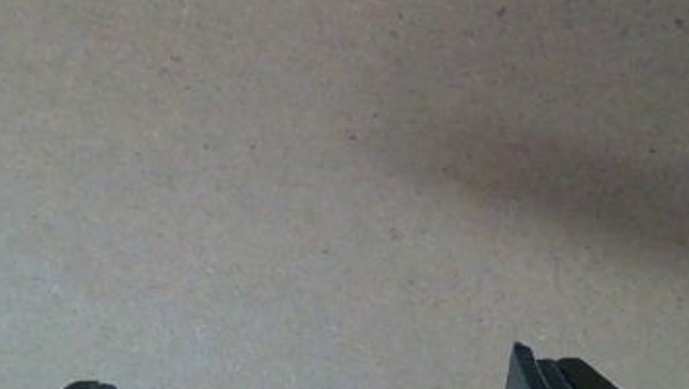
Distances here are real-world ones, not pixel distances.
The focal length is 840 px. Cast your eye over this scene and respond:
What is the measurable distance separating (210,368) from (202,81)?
0.051 metres

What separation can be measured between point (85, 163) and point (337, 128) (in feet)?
0.159

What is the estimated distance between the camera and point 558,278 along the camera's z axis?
0.129 meters

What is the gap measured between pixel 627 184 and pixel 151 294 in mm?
83

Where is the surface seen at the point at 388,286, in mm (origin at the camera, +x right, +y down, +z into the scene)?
(7, 15, 137)

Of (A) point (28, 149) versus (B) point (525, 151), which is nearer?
(B) point (525, 151)

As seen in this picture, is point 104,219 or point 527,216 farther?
point 104,219

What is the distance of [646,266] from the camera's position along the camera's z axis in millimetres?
124

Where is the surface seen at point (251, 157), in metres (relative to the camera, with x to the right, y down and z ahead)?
(-0.016, -0.006, 0.139)

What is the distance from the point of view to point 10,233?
15.8cm

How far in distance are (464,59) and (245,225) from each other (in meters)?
0.046

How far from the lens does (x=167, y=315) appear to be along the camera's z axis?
151 millimetres

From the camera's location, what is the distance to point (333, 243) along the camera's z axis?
13.8 cm

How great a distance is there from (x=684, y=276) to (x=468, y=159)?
0.034 metres

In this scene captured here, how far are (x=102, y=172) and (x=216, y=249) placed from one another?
0.025 meters

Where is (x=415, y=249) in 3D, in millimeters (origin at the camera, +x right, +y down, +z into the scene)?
(11, 8, 134)

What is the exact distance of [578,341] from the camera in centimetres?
13.0

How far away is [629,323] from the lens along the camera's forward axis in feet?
0.417

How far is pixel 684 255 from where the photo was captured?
0.123 m

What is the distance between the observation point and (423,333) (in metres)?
0.137
